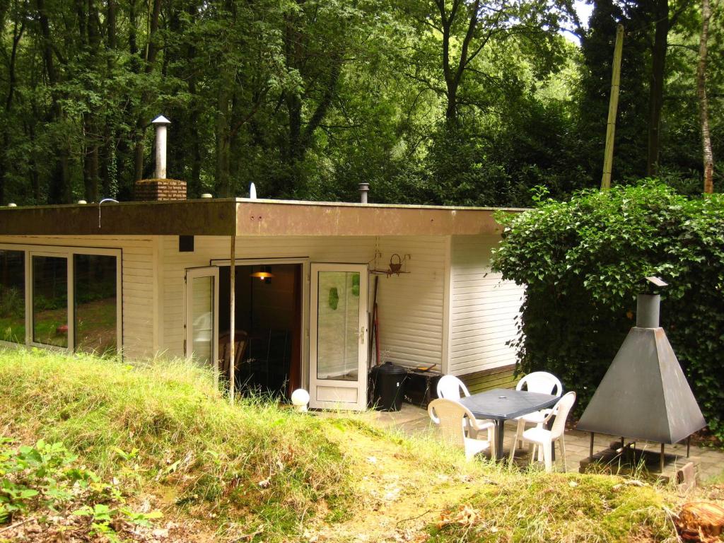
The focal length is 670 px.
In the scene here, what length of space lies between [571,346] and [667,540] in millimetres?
5045

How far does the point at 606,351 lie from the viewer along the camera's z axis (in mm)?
7875

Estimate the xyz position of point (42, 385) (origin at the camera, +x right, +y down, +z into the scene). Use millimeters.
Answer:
(-2553, 913, 5344)

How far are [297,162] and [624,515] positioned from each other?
573 inches

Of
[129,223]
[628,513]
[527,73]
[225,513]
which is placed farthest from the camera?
[527,73]

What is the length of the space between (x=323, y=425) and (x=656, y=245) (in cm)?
420

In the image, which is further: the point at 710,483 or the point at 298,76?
the point at 298,76

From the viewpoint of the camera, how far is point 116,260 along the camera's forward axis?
7.66 meters

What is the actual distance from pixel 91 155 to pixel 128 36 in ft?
11.4

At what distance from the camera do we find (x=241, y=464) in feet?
14.4

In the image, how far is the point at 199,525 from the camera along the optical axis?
4.00 metres

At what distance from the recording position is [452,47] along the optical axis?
1973 centimetres

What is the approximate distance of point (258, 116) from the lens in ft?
54.2

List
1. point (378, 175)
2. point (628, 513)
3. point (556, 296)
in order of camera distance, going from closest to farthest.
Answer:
1. point (628, 513)
2. point (556, 296)
3. point (378, 175)

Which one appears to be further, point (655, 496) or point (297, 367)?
point (297, 367)

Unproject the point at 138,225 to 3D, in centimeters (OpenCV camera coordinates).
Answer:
(-224, -46, 669)

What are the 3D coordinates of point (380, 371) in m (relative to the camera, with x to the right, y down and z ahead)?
(0.24, 1.32, 8.79)

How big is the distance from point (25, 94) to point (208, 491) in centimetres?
1150

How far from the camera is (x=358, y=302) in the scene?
862cm

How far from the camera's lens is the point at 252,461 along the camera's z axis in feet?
14.5

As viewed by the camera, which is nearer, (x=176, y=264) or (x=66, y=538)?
(x=66, y=538)

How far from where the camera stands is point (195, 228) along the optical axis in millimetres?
6109

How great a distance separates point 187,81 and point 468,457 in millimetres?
12265
